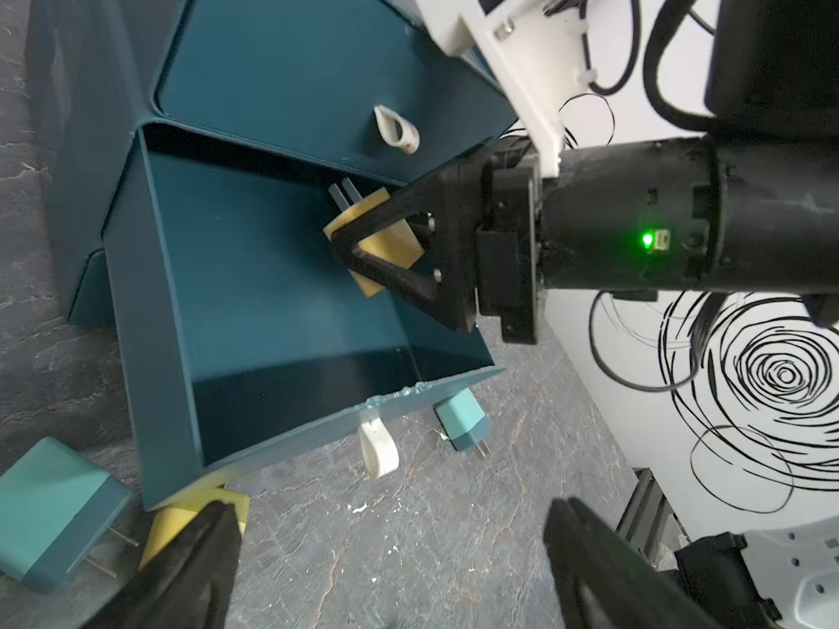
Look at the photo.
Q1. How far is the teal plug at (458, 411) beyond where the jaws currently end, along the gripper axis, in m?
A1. Projected onto the approach axis, the distance from the fingertips to the teal plug at (458, 411) comes to 0.233 m.

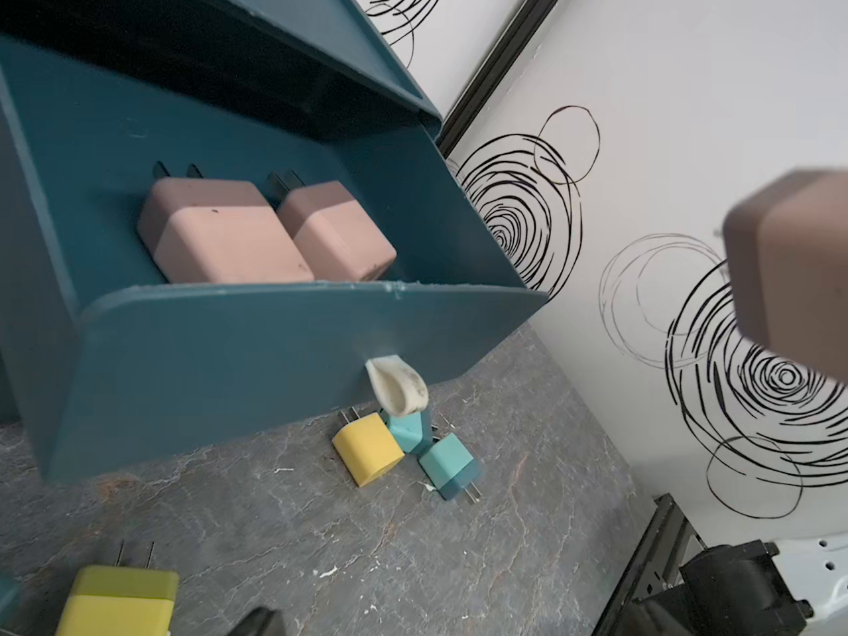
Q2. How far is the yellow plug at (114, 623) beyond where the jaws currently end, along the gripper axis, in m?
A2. Projected onto the approach axis, the distance from the fingertips to the yellow plug at (114, 623) comes to 0.066 m.

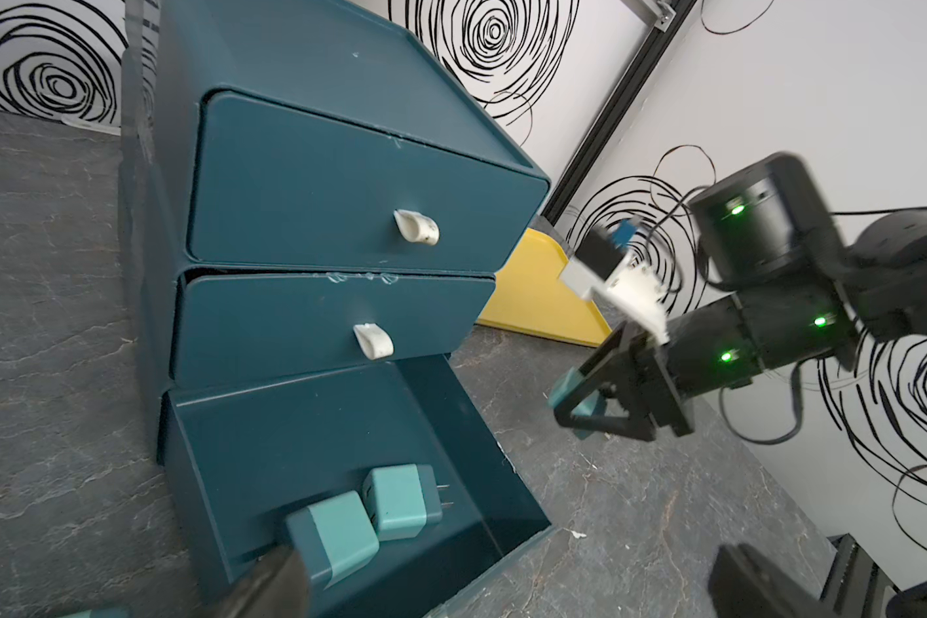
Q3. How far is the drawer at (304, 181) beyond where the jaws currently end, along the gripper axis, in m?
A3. Projected onto the approach axis, the distance from the fingertips to the drawer at (304, 181) comes to 0.127 m.

